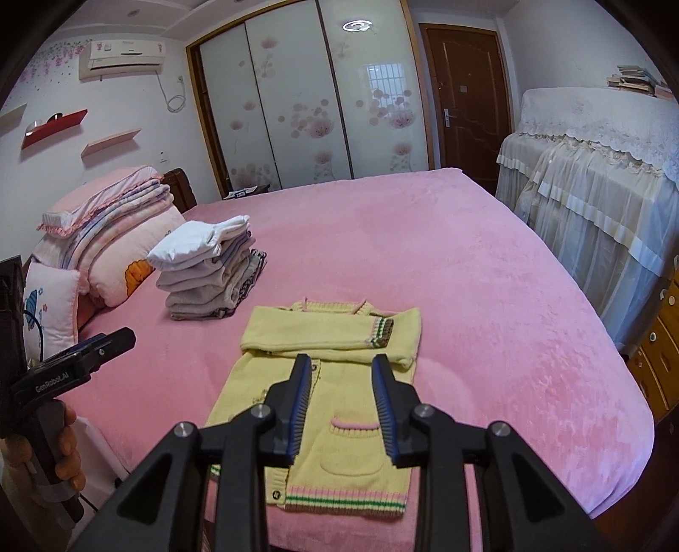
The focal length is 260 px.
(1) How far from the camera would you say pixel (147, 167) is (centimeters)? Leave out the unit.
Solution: 89.5
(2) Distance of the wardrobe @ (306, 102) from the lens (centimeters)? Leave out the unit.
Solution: 184.5
